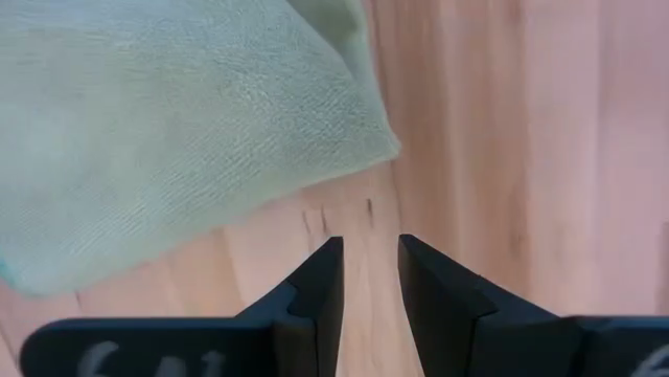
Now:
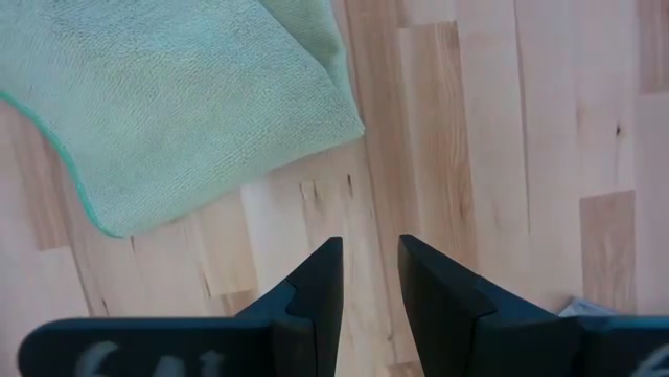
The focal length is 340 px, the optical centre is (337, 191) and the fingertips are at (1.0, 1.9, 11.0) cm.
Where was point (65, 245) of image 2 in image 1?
out of view
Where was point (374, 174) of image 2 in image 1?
[404, 199]
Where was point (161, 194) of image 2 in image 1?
[107, 240]
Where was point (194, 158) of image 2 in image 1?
[151, 193]
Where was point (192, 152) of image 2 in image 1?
[147, 183]
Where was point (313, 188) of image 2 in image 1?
[322, 220]
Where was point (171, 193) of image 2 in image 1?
[122, 238]
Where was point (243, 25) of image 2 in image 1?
out of view
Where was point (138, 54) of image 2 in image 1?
[45, 35]
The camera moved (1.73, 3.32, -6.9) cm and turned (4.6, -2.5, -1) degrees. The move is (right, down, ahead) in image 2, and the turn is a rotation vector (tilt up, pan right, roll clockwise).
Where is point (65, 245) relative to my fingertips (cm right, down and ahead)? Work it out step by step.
Same point in image 1: out of view, so can't triangulate
Depth by eye ≈ 24.9 cm
Right of the camera ≈ -20.3 cm
Down from the camera ≈ 4.0 cm
Offset = (right, down, depth) - fingertips = (-20.3, 4.0, 24.9) - (1.0, 1.9, 11.0) = (-21.3, 2.1, 13.9) cm
Would the fingertips close on that exact spot? no
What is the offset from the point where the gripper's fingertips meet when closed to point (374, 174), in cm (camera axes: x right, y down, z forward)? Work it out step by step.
Same point in image 1: (404, 199)
Lens distortion: small
Without the rotation = (404, 199) rotated by (-4.6, 2.5, 1) degrees = (420, 228)
Parallax in y = 228 - 174 = 54 px
Pixels from centre = 228 - 191 = 37 px
Depth = (focal length × move down - pixels from centre × move ahead) / parallax = (340 × 3.32 - 37 × (-6.9)) / 54 = (1128.8 - (-255.3)) / 54 = 1384.1 / 54 = 25.6 cm
Right of the camera = (x - centre x) × depth / focal length = (374 - 337) × 25.6 / 340 = 2.8 cm
Down from the camera = (y - centre y) × depth / focal length = (174 - 191) × 25.6 / 340 = -1.3 cm
Offset = (right, down, depth) - fingertips = (2.8, -1.3, 25.6) - (1.0, 1.9, 11.0) = (1.8, -3.2, 14.6) cm
Would the fingertips close on that exact spot? no
